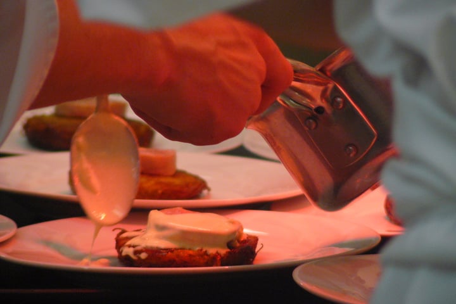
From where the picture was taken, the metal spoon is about 80.9 centimetres away.
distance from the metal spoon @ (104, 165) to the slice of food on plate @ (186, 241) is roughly 8.6 centimetres
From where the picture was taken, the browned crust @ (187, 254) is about 77.4 centimetres away.
